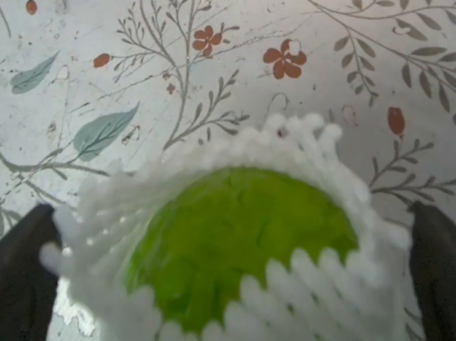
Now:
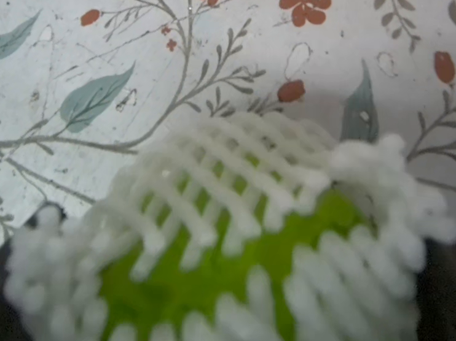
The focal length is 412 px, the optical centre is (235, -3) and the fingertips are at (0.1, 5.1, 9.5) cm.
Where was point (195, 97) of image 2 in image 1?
[189, 136]
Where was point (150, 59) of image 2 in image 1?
[152, 100]
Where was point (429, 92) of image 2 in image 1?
[383, 141]
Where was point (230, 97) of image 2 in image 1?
[218, 137]
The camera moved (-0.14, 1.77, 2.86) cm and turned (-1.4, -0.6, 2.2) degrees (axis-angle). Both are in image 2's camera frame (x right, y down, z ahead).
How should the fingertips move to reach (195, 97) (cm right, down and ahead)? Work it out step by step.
Same point in image 1: (189, 136)
Lens distortion: small, but non-square pixels can throw off triangulation
Estimated depth: about 14.6 cm
Right of the camera: about -1.4 cm
Down from the camera: about 3.3 cm
From the fingertips = (right, down, depth) - fingertips = (-1.4, 3.3, 14.6) - (0.1, 5.1, 9.5) = (-1.5, -1.8, 5.1) cm
If I closed now, would that point be between the fingertips? no
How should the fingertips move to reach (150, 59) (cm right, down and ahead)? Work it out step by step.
Same point in image 1: (152, 100)
Lens distortion: small, but non-square pixels can throw off triangulation
Estimated depth: about 15.4 cm
Right of the camera = (x - centre x) * depth / focal length = (150 - 235) * 15.4 / 412 = -3.2 cm
Down from the camera = (y - centre y) * depth / focal length = (59 - (-3)) * 15.4 / 412 = 2.3 cm
From the fingertips = (right, down, depth) - fingertips = (-3.2, 2.3, 15.4) - (0.1, 5.1, 9.5) = (-3.3, -2.8, 5.9) cm
If I closed now, would that point be between the fingertips? no
